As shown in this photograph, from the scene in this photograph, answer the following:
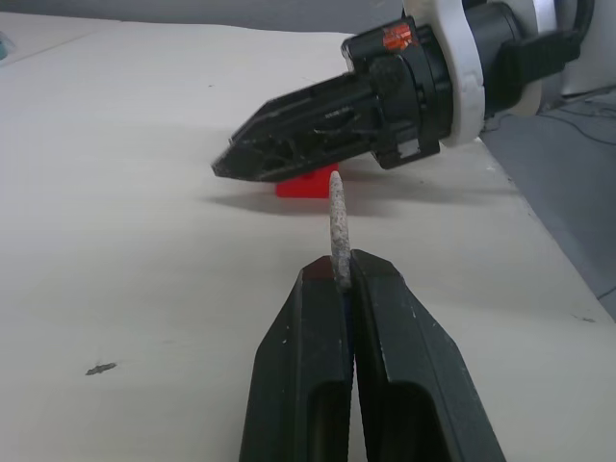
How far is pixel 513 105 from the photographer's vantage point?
6.34 inches

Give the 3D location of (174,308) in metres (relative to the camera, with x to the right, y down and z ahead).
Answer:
(-0.045, 0.027, 0.129)

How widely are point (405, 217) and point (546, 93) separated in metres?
0.077

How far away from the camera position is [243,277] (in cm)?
14.1

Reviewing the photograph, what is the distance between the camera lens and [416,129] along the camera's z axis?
0.509ft

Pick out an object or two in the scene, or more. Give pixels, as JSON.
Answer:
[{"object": "lace", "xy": [337, 226]}]

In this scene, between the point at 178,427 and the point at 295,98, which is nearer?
the point at 178,427

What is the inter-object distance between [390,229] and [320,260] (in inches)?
3.44

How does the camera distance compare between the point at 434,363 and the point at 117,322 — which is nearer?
the point at 434,363

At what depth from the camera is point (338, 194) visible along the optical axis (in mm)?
127

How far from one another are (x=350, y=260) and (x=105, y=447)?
7.7 cm

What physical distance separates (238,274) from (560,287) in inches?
4.93

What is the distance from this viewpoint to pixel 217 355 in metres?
0.115

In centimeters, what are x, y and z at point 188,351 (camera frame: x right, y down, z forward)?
(-3.7, 3.7, 11.6)

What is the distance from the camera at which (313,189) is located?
0.595 feet

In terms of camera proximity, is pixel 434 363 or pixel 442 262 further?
pixel 442 262

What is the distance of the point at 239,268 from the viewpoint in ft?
0.475

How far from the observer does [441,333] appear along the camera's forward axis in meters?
0.068
